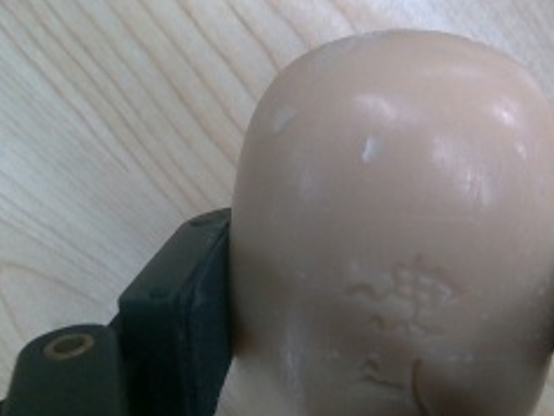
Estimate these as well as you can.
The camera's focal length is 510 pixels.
**Question:** How far from the camera would you say point <552, 333> is? Measure in m. Roughly is fine.
**Answer:** 0.08 meters

**Question:** In terms of distance from the camera, by what margin does point <108, 209> exceed point <417, 244>? Measure in m. Roughly is fine.
**Answer:** 0.07 meters

**Question:** I'd like the distance from the camera to point <391, 379>. Measure in m. Roughly is fine.
**Answer:** 0.08 meters

**Question:** If I'm looking through this camera, how far away is point <225, 260>? Measure in m. Roughly is fine.
**Answer:** 0.09 meters

